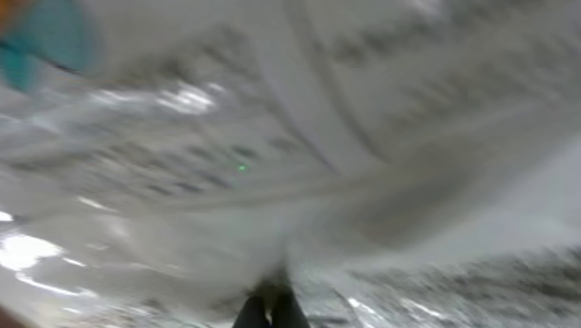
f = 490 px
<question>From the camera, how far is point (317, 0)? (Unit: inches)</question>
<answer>2.8</answer>
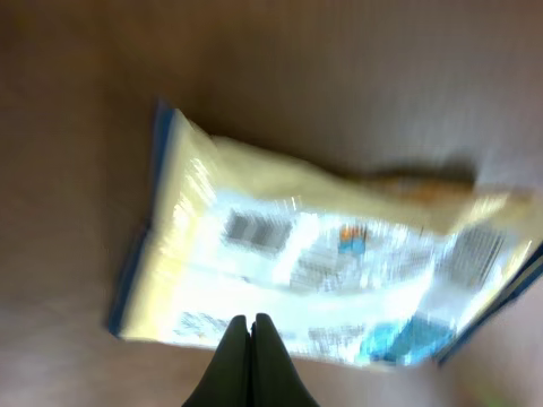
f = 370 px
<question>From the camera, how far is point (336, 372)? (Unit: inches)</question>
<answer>10.4</answer>
